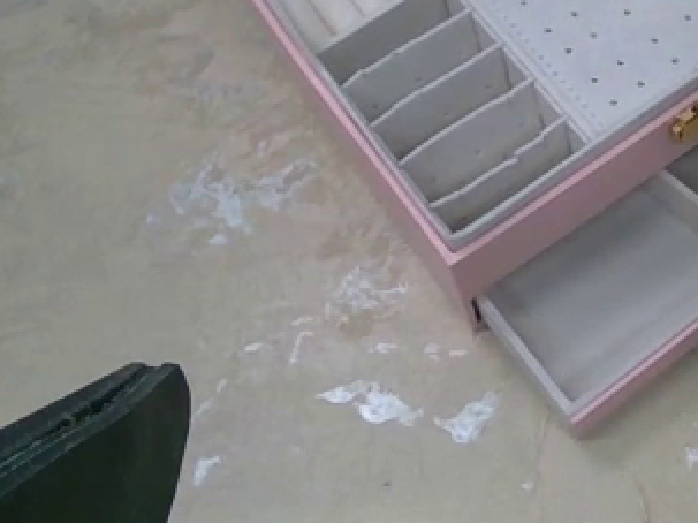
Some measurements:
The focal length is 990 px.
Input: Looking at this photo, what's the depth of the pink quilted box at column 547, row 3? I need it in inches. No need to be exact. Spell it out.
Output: Fourteen inches.
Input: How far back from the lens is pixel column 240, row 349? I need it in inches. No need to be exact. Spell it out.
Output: Seventeen inches.
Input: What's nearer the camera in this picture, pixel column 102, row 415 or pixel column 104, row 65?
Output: Pixel column 102, row 415.
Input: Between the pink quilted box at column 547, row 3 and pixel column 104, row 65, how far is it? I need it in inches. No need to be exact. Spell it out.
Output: Nine inches.
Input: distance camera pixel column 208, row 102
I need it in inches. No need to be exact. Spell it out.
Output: Nineteen inches.
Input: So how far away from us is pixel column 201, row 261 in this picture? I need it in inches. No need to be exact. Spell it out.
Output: Seventeen inches.
